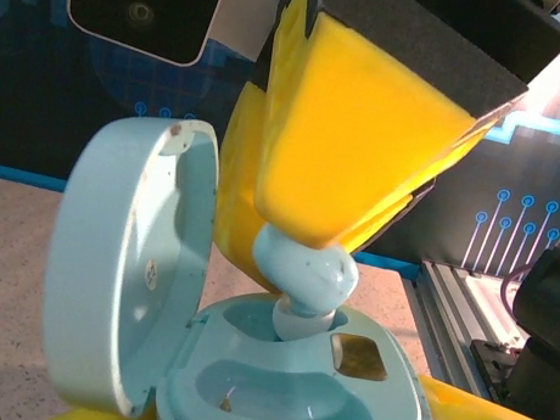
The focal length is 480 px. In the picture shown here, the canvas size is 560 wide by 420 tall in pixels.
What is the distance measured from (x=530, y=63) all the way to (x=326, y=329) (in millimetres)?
87

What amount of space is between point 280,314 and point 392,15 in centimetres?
6.3

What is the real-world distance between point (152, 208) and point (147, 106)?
2.117 feet

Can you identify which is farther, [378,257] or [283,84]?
[378,257]

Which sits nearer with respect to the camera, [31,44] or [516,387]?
[516,387]

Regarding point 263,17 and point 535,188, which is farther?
point 535,188

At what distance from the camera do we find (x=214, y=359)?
0.236 ft

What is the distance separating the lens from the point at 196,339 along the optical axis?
78 millimetres

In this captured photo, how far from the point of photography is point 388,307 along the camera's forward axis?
21.87 inches

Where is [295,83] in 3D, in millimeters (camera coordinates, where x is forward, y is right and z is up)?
(87, 3, 23)

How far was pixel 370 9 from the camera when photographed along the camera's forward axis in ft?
0.305

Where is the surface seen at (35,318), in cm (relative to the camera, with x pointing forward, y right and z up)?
(40.4, -21.0, -9.3)

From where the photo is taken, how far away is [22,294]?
434mm

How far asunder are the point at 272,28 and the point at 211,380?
12.2cm

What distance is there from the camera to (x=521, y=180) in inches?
26.21

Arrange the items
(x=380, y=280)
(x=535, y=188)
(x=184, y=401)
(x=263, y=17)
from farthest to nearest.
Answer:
(x=535, y=188)
(x=380, y=280)
(x=263, y=17)
(x=184, y=401)

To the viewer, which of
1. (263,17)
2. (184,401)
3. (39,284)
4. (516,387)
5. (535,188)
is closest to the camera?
(184,401)

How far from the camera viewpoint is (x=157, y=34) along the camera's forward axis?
0.152m

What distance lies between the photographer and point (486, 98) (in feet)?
0.299

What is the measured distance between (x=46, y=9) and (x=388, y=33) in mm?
706

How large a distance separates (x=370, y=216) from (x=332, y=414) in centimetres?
3.5

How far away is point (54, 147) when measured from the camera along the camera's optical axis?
0.724 metres

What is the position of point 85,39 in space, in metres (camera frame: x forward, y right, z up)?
(0.668, -0.269, 0.236)
